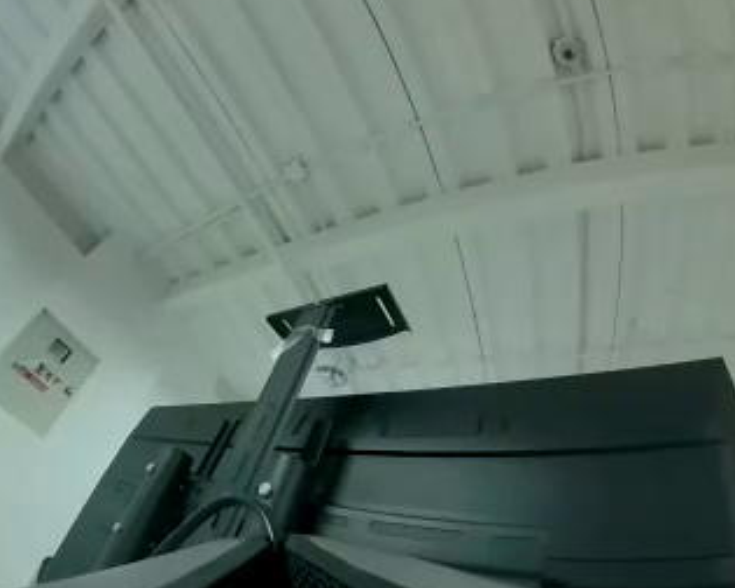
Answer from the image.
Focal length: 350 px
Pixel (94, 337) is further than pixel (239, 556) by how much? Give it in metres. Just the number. 1.58
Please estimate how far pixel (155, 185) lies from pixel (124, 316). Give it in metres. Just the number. 0.85
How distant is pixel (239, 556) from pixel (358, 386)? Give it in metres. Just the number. 2.54
